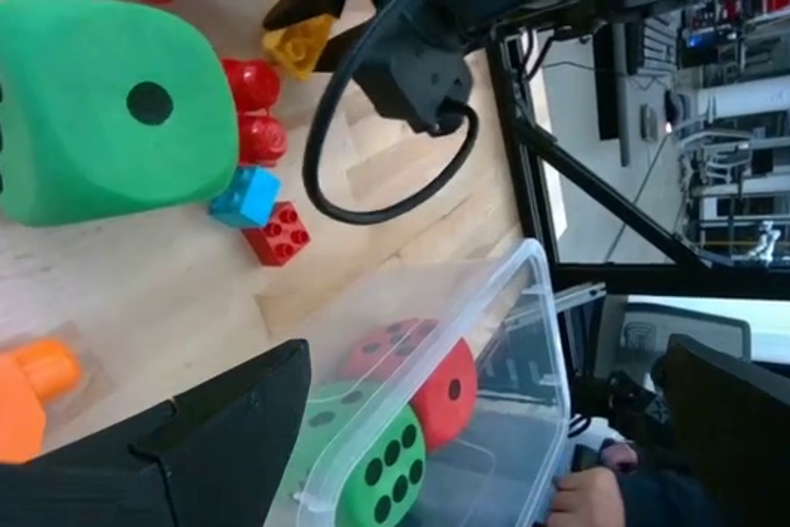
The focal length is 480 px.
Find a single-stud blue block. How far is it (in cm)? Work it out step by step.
Position in the image: (243, 207)
Opposite edges: (232, 225), (261, 168)
Size in the image = √((261 - 232)² + (225 - 168)²) = 64 px
Real size ≈ 3.9 cm
Distance from the camera = focal length · real size / size in the image = 480 · 3.9 / 64 = 29.2 cm
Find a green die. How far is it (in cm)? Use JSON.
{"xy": [100, 116], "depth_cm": 17.3}
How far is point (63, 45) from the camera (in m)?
0.164
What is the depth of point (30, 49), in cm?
15.8
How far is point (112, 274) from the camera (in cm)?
24.7
